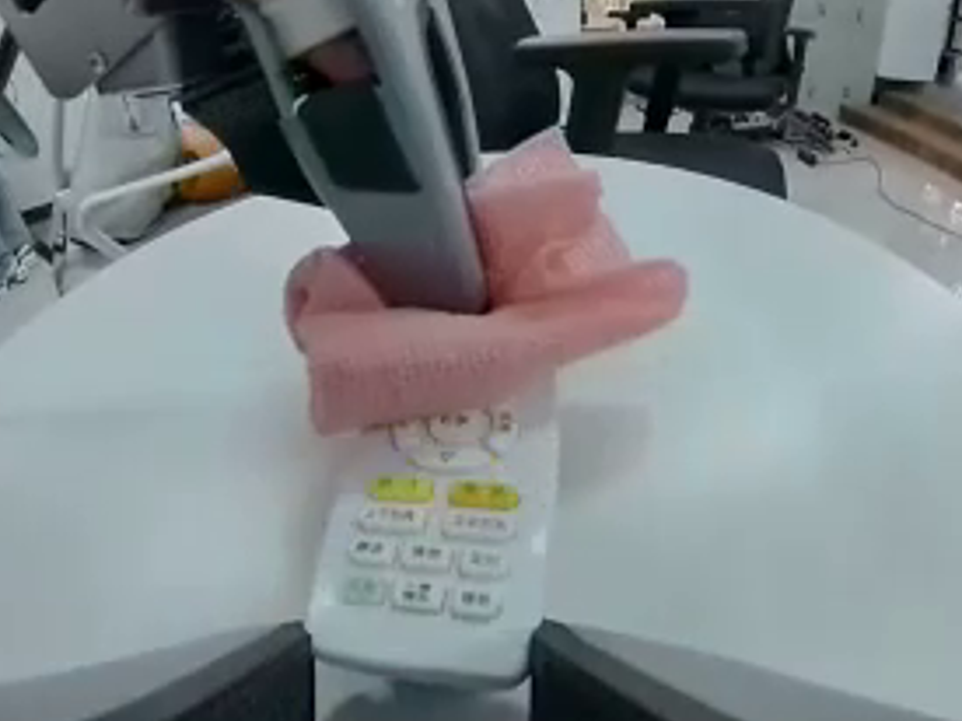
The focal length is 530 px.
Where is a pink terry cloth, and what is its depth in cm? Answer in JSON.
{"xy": [568, 292], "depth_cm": 13.7}
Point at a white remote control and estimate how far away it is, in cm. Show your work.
Position in the image: (439, 533)
Endpoints: (330, 512), (548, 543)
Size in the image = √((548 - 330)² + (543 - 512)²) = 220 px
Actual size ≈ 4.8 cm
Depth = focal length × actual size / size in the image = 530 × 4.8 / 220 = 11.6 cm
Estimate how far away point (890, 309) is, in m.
0.194
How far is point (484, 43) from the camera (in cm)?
86.6
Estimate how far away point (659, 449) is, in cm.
16.4
